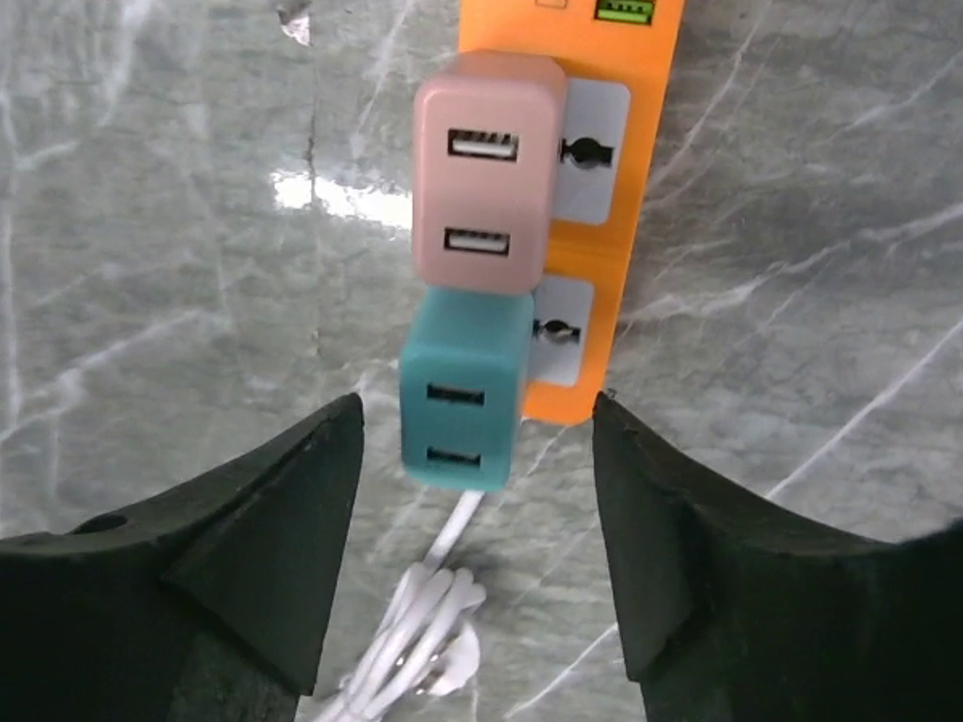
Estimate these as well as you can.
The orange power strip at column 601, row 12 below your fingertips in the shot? no
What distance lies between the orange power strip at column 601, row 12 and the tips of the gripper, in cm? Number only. 9.4
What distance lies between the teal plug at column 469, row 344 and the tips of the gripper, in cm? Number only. 2.4
